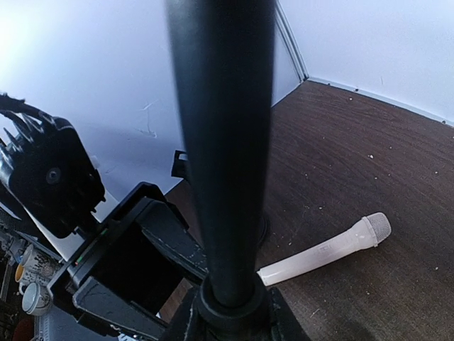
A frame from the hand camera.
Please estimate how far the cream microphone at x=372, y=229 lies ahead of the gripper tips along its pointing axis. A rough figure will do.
Approximately 0.17 m

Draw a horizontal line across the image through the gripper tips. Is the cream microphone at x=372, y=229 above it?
Yes

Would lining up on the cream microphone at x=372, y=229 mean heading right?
Yes

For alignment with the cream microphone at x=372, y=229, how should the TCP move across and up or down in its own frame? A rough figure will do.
Right 0.20 m and down 0.11 m

